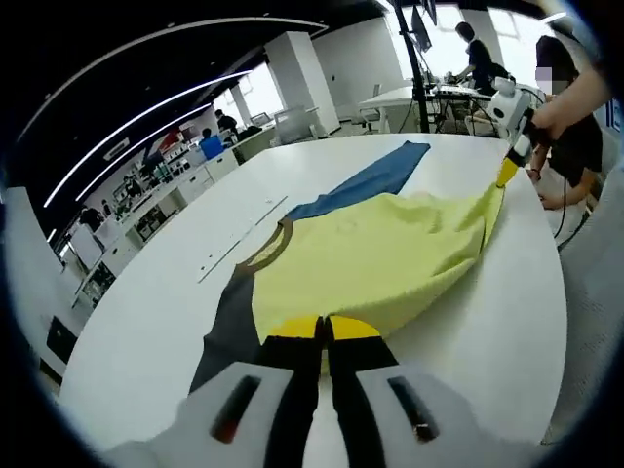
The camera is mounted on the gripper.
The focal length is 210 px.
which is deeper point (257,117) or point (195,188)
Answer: point (257,117)
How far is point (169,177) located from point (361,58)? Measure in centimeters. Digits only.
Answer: 556
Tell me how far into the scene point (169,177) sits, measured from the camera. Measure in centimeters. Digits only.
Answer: 416
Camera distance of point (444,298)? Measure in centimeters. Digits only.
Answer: 19
